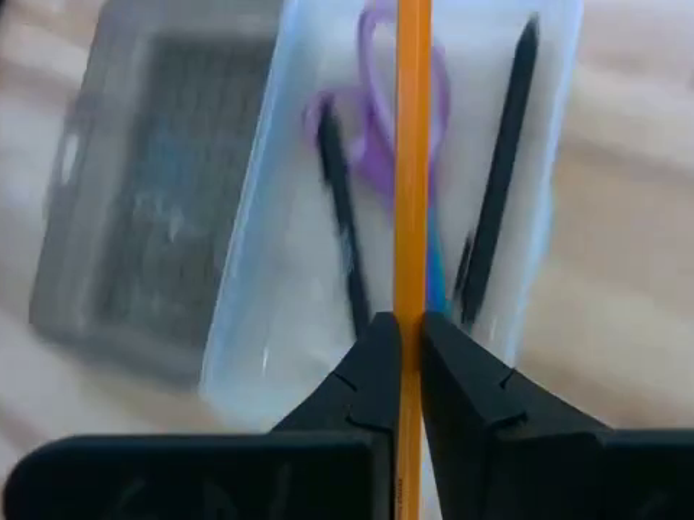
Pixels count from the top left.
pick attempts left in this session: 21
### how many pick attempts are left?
21 pick attempts

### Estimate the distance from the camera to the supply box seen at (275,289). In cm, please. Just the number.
25.3

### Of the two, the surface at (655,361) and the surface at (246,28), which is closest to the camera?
surface at (655,361)

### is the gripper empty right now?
No, it's holding something.

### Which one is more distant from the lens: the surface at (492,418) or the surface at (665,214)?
surface at (665,214)

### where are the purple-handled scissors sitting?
They're in the clear plastic bin, next to the dark pens.

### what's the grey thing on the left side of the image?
It's a grey, see-through plastic case or lid lying on the wooden surface.

